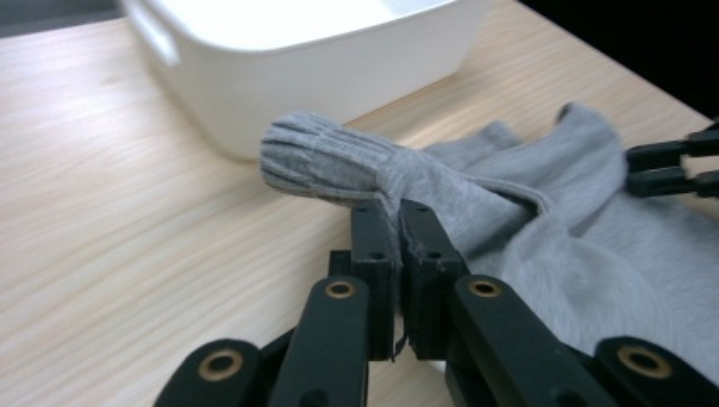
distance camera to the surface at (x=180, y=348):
7 inches
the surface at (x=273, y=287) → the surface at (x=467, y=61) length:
12 inches
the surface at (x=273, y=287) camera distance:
8 inches
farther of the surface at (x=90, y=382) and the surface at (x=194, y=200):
the surface at (x=194, y=200)
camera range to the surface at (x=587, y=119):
12 inches
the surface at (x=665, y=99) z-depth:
17 inches
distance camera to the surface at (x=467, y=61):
15 inches
